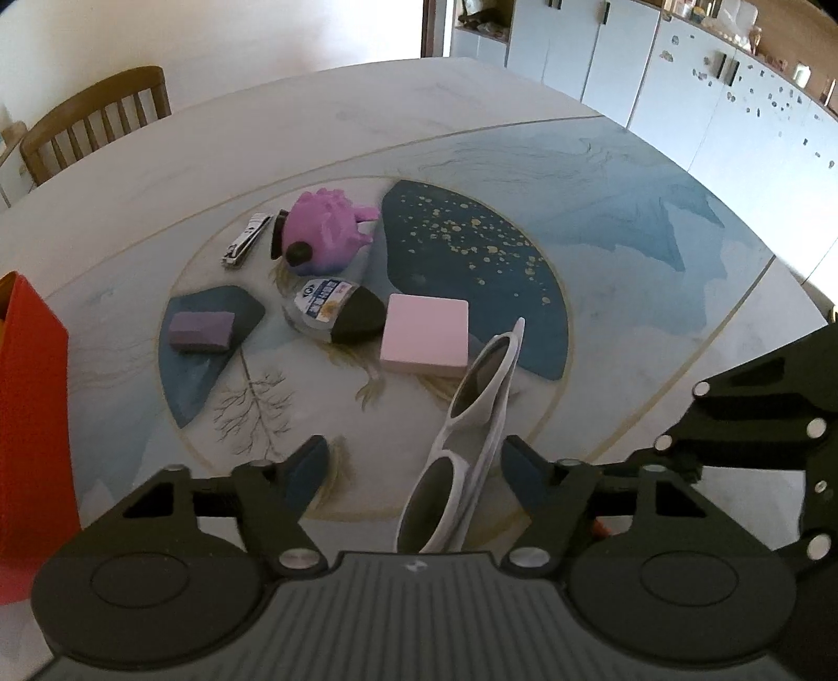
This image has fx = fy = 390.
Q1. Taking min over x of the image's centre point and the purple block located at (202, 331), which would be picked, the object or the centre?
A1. the object

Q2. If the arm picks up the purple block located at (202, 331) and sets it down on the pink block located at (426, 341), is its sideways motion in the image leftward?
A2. no

